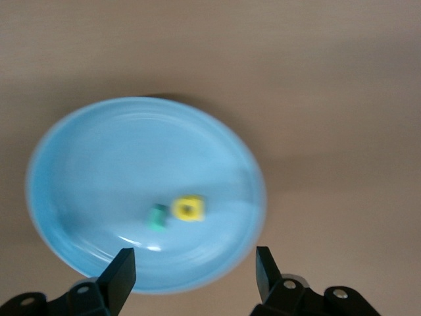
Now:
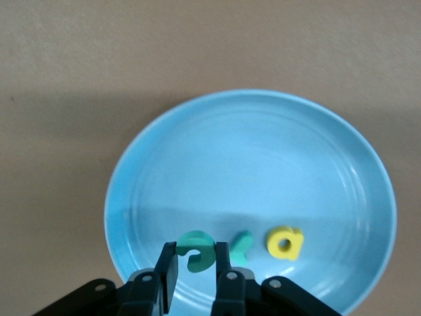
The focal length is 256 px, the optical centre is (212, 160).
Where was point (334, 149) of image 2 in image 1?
[200, 129]
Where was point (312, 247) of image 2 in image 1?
[210, 206]
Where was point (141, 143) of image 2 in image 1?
[43, 153]
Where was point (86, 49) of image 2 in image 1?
out of view
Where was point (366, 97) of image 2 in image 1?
[218, 83]
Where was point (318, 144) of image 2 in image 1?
[187, 127]
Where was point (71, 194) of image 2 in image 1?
[5, 202]
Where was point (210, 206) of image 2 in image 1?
[120, 190]
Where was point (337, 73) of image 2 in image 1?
[189, 68]
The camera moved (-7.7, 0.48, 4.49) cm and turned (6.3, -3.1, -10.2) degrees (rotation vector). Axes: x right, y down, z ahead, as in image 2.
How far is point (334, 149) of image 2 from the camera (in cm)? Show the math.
In image 1: (200, 129)
Lens distortion: small
Without the rotation = (200, 129) rotated by (-6.3, 3.1, 10.2) degrees = (217, 157)
Disparity in x = 217 - 334 = -117 px
Pixels from centre = 217 - 212 = 5 px
Depth = (focal length × move right - pixels from centre × move ahead) / disparity = (256 × (-7.7) - 5 × 4.49) / (-117) = (-1971.2 - 22.45) / (-117) = -1993.65 / (-117) = 17.0 cm
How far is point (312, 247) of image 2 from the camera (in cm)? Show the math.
In image 1: (210, 206)
Lens distortion: small
Without the rotation = (210, 206) rotated by (-6.3, 3.1, 10.2) degrees = (213, 236)
Disparity in x = 213 - 312 = -99 px
Pixels from centre = 213 - 212 = 1 px
Depth = (focal length × move right - pixels from centre × move ahead) / disparity = (256 × (-7.7) - 1 × 4.49) / (-99) = (-1971.2 - 4.49) / (-99) = -1975.69 / (-99) = 20.0 cm
